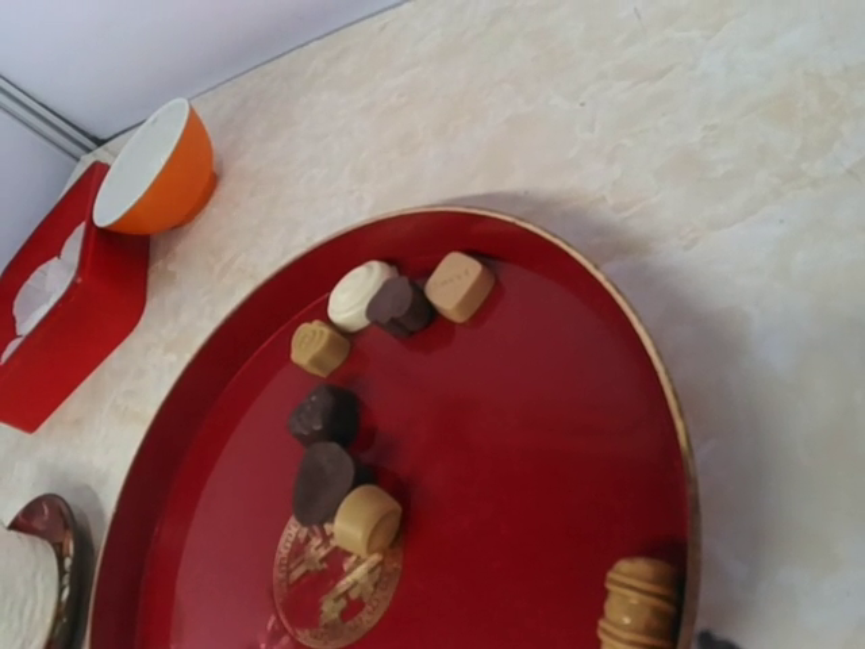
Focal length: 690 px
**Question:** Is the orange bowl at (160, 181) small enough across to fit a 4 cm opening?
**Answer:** No.

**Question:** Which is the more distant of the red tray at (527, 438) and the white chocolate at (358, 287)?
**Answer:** The white chocolate.

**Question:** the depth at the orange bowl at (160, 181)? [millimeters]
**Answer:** 456 mm.

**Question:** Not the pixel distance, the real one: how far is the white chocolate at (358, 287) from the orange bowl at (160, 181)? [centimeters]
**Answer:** 23 cm.

